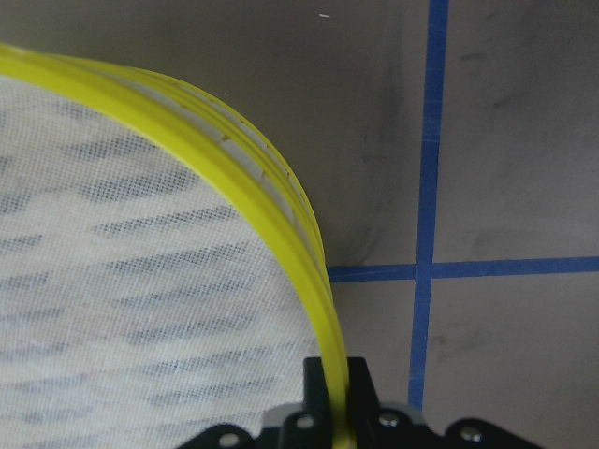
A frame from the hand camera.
Operator: Please compare the surface at (498, 399) and the surface at (160, 268) and say which is nearer to the camera.
Robot: The surface at (160, 268) sits closer.
Operator: So how much further back is the surface at (412, 385) than the surface at (255, 410), then (m)?
Robot: Estimated 0.110 m.
Operator: How far into the scene is the surface at (570, 198), counting from the camera (m)?
Robot: Maybe 0.253 m.
Operator: What's the depth to the surface at (449, 431) (m)?
Robot: The depth is 0.107 m.
Operator: the depth at the surface at (460, 328) (m)?
Robot: About 0.273 m.
